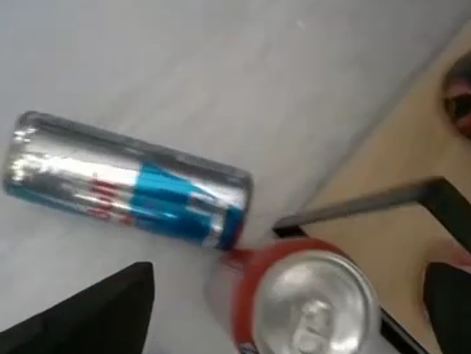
### To find the silver-blue slim can at (129, 190) in the image after spotting the upright red can at (307, 313), should I look left or right?
left

### For a person facing the camera, which one is on their right, the silver-blue slim can at (129, 190) or the upright red can at (307, 313)?
the silver-blue slim can

